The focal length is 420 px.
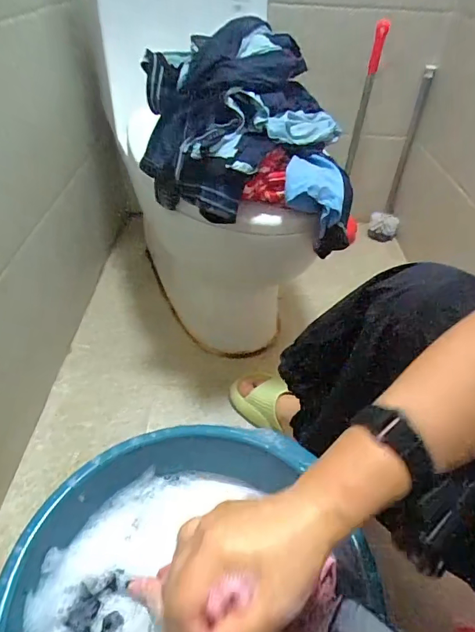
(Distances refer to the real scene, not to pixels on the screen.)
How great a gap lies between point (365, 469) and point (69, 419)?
0.673 m

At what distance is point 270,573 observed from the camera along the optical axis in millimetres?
255

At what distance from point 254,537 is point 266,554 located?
0.012 m

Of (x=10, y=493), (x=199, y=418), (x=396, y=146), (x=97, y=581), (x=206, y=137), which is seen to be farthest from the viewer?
(x=396, y=146)

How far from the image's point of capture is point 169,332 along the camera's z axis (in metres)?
1.042

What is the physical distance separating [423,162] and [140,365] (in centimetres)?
89.9

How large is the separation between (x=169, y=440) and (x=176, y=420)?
305 mm

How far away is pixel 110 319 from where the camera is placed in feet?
3.298

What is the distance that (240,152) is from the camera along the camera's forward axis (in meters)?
0.558

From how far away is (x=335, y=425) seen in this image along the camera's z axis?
543 mm

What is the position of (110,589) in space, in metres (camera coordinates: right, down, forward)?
(-0.144, 0.310, 0.481)

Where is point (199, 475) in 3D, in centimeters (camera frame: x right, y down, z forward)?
(-5.2, 21.7, 57.6)

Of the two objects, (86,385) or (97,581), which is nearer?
(97,581)

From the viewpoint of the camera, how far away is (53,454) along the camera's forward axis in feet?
2.533

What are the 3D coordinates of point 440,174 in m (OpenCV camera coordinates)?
(0.548, -0.384, 1.148)

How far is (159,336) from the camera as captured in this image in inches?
40.27

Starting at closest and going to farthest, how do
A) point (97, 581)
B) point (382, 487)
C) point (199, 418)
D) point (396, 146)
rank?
point (382, 487), point (97, 581), point (199, 418), point (396, 146)

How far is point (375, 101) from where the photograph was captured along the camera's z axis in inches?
44.40

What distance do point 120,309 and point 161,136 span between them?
0.530 m

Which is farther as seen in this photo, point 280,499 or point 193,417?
point 193,417

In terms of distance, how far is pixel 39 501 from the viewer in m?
0.719

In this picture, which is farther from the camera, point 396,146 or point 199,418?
point 396,146

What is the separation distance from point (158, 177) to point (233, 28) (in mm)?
216
